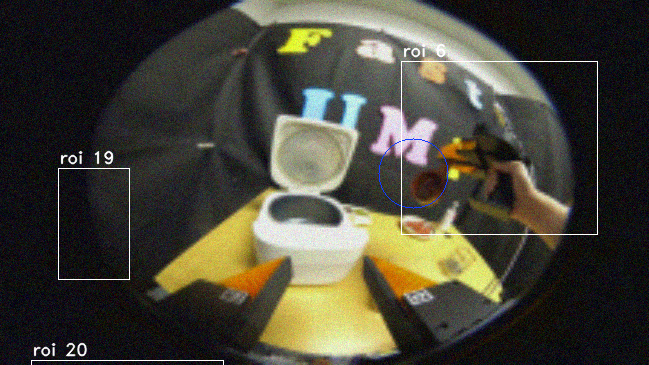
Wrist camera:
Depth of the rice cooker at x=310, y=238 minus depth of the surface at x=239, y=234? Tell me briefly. Roughly -18.4 cm.
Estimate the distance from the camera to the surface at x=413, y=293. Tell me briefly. 6.8 cm or so.
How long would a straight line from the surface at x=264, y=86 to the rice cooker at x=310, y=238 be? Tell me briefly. 91.7 cm
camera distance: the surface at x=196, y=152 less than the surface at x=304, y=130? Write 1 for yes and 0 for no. 0
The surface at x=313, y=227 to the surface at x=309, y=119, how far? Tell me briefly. Roughly 33.0 cm in a straight line.
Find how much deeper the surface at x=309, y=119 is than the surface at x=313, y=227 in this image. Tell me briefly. Roughly 12.4 cm.
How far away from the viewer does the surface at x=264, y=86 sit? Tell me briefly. About 71.1 cm.
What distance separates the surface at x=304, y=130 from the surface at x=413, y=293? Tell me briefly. I'd say 45.3 cm.
